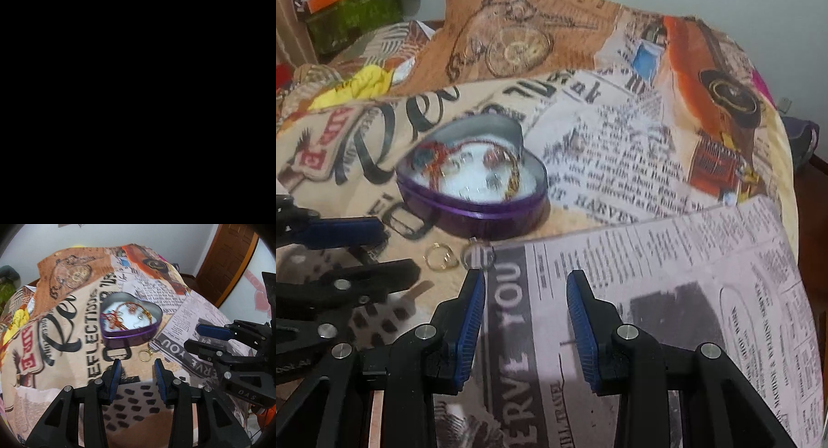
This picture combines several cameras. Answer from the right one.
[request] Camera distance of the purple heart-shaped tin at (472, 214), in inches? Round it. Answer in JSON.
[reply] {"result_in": 6}
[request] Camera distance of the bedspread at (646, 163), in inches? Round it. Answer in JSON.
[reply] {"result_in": 9}
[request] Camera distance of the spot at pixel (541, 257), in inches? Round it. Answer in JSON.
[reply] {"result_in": 7}
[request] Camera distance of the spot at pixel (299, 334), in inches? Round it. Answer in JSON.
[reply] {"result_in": 2}
